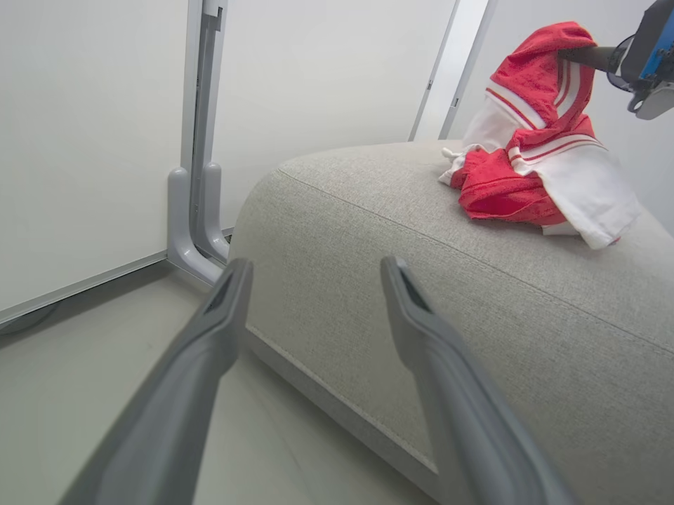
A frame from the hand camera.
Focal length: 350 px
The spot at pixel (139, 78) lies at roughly 46.4 cm from the camera.
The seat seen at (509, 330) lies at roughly 28.9 cm from the camera.
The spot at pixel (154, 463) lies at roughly 5.2 cm from the camera.
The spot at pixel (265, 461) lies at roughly 44.6 cm from the camera.
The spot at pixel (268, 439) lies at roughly 47.2 cm from the camera.
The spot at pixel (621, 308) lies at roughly 27.4 cm from the camera.
